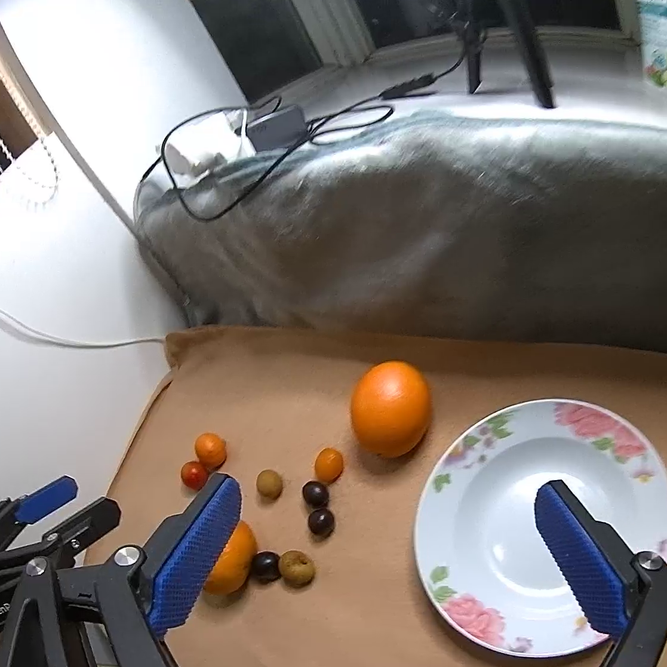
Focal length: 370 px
distance between the flowered plate at <489, 572> and the large orange at <389, 408> = 5.5 inches
breadth of the large orange at <389, 408> = 2.5 inches
the flowered plate depth (from camera) = 8.7 inches
